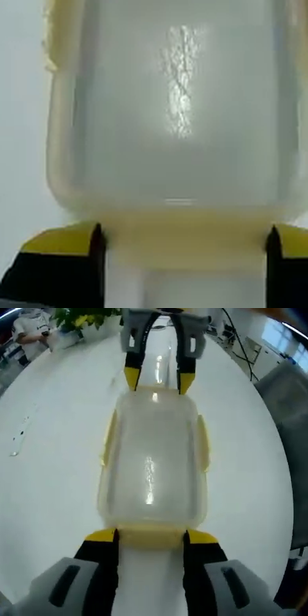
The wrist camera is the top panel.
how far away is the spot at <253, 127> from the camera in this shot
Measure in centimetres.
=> 12.9 centimetres.
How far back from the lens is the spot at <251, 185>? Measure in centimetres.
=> 13.0 centimetres.
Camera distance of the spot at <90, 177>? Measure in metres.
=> 0.136 metres.
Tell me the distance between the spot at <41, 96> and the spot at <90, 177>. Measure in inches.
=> 2.1 inches.
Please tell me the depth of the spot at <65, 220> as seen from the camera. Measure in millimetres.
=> 158 millimetres.
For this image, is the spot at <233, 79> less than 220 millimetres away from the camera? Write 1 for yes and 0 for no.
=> 1
